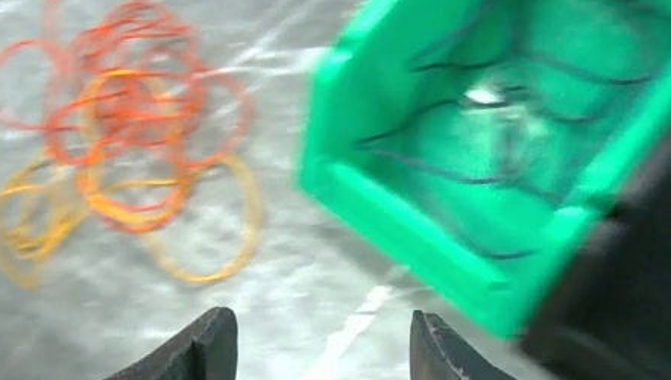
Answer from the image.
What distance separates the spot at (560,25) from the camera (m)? 0.324 metres
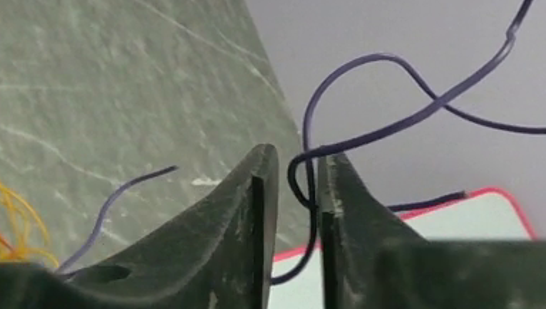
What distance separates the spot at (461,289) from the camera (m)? 0.032 metres
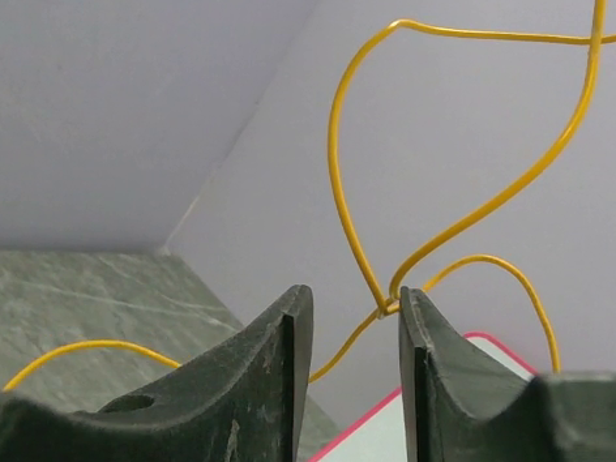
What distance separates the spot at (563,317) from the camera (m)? 0.550 metres
